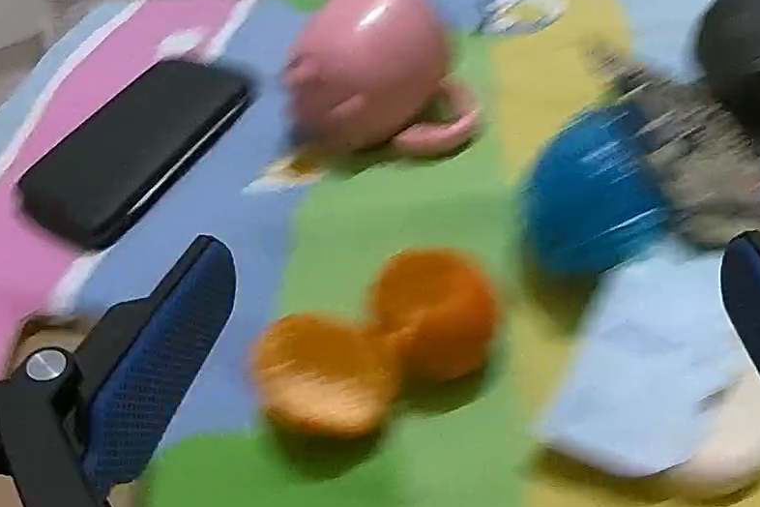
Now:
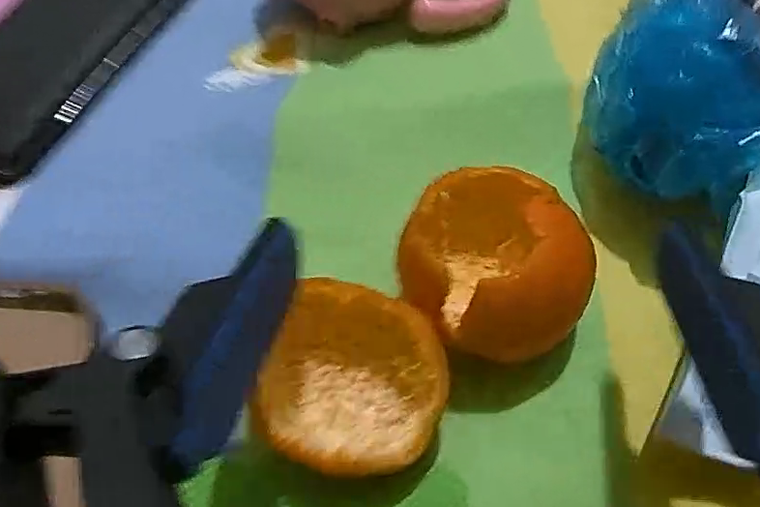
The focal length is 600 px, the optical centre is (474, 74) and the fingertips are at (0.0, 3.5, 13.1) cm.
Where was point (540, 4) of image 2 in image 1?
[501, 131]
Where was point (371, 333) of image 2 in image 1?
[341, 349]
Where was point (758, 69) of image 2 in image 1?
[629, 181]
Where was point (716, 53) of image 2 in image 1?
[596, 171]
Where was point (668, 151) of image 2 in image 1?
[569, 241]
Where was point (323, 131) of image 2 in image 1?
[327, 224]
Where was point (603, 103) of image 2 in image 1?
[522, 206]
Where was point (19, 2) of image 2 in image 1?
[92, 113]
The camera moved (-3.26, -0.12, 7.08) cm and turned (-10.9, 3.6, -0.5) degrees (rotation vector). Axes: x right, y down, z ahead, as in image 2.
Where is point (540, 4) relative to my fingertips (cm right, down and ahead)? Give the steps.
Match in image 1: (501, 131)
Lens distortion: small
Corrected for the turn = (501, 131) rotated by (10.9, -3.6, 0.5) degrees = (463, 17)
Shift in x = 463 - 540 = -77 px
Pixels from centre = 463 - 474 = -11 px
Depth = (focal length × move right - pixels from centre × move ahead) / shift = (600 × (-3.26) - (-11) × 7.08) / (-77) = (-1956 - (-77.88)) / (-77) = -1878.12 / (-77) = 24.4 cm
Right of the camera = (x - centre x) × depth / focal length = (540 - 474) × 24.4 / 600 = 2.7 cm
Down from the camera = (y - centre y) × depth / focal length = (4 - 74) × 24.4 / 600 = -2.8 cm
Offset = (right, down, depth) - fingertips = (2.7, -2.8, 24.4) - (0.0, 3.5, 13.1) = (2.7, -6.3, 11.3) cm
Between the fingers? no
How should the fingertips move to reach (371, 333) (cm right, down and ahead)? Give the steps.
Match in image 1: (341, 349)
Lens distortion: too large to triangulate
Depth by eye ≈ 11.5 cm
Right of the camera ≈ -2.1 cm
Down from the camera ≈ 5.4 cm
Offset = (right, down, depth) - fingertips = (-2.1, 5.4, 11.5) - (0.0, 3.5, 13.1) = (-2.1, 1.9, -1.6) cm
Between the fingers? maybe
